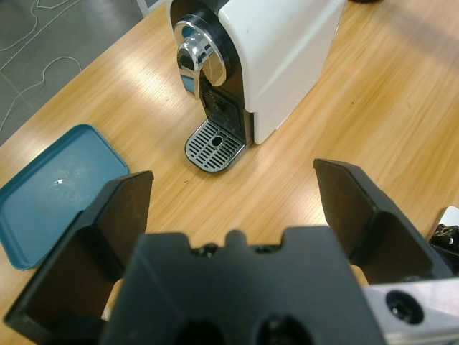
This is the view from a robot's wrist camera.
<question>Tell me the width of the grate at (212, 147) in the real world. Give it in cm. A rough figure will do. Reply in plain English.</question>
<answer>A grasp on the grate at (212, 147) requires a jaw opening of about 8 cm.</answer>
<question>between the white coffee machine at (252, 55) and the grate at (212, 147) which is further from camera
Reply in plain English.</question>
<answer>Seen from the camera, of the white coffee machine at (252, 55) and the grate at (212, 147) the further one is the grate.</answer>
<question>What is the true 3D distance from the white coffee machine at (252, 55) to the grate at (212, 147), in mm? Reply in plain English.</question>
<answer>The actual distance between the white coffee machine at (252, 55) and the grate at (212, 147) is close to 170 mm.</answer>
